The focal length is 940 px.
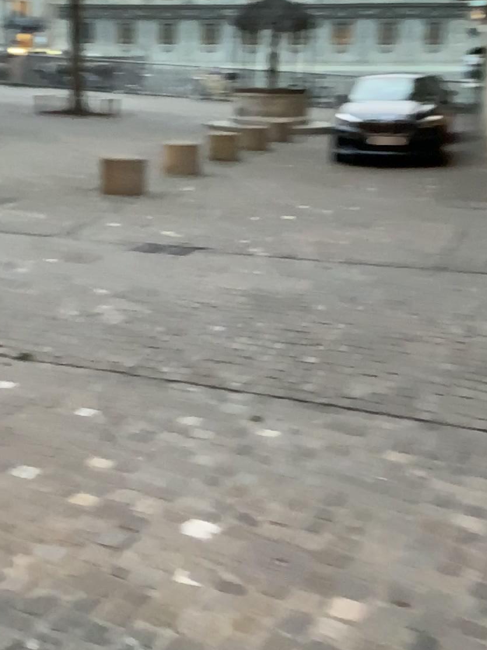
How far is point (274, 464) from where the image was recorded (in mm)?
3350

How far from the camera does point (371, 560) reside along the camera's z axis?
2721mm

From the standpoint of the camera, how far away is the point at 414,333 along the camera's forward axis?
4921 millimetres

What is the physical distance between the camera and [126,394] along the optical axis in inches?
158

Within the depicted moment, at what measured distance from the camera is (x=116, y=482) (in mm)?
3157

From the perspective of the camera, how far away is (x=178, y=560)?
8.73ft

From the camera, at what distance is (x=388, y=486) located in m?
3.21

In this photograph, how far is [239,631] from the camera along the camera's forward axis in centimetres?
235

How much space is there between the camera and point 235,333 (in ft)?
16.1
